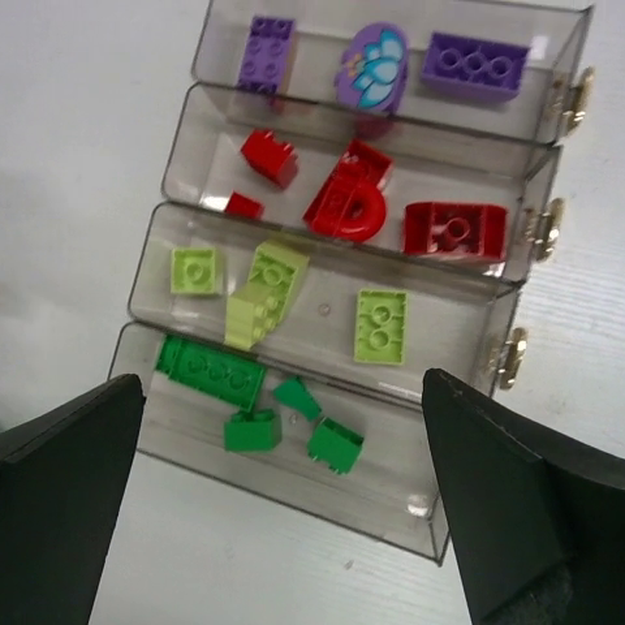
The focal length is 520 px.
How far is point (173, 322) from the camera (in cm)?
38.1
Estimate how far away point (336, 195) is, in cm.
32.2
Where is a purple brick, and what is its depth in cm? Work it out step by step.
Location: (469, 68)
Edge pixels: (425, 61), (522, 76)
Apparent size = sqrt((522 - 425)**2 + (76 - 61)**2) = 98 px
True size ~ 6.2 cm
Distance from the camera = focal length * true size / apparent size = 520 * 6.2 / 98 = 32.9 cm
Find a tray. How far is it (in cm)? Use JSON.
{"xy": [547, 107], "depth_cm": 33.1}
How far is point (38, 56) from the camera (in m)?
0.415
